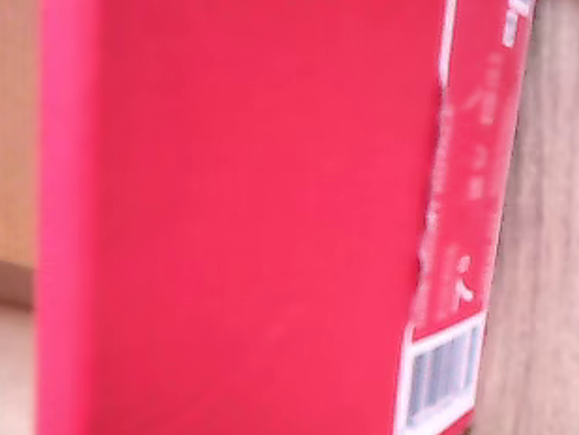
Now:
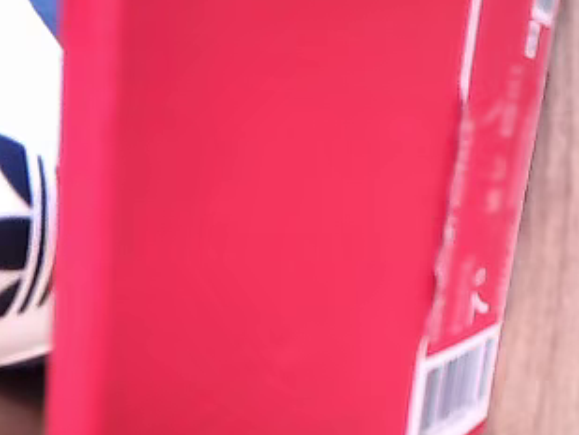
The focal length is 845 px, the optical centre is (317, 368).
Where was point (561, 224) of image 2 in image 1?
[533, 250]
